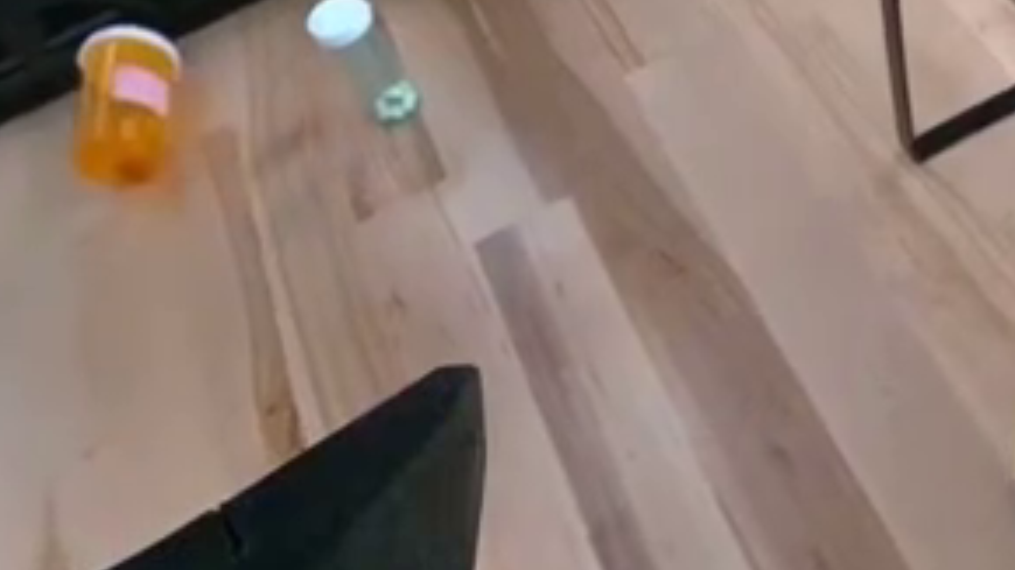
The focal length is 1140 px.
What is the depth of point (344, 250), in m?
0.48
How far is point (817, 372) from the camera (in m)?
0.40
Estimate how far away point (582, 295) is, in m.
0.44
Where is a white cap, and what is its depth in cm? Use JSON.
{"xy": [341, 19], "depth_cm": 47.5}
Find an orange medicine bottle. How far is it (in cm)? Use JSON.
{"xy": [131, 57], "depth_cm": 52.2}
